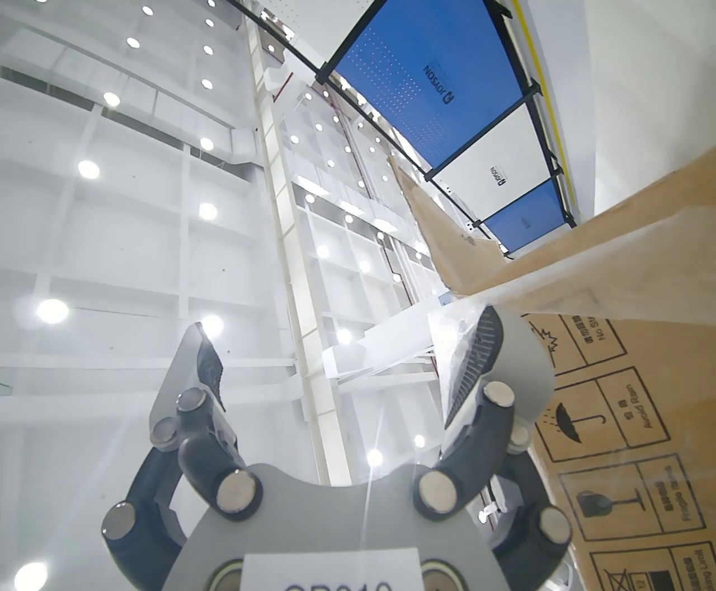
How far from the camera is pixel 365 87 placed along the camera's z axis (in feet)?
6.503

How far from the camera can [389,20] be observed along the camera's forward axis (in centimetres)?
168.9

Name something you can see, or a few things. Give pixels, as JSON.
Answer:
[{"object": "box wall", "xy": [620, 359]}]

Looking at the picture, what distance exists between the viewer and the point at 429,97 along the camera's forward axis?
82.26 inches

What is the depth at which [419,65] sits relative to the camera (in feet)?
6.312

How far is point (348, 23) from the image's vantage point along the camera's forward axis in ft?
5.382
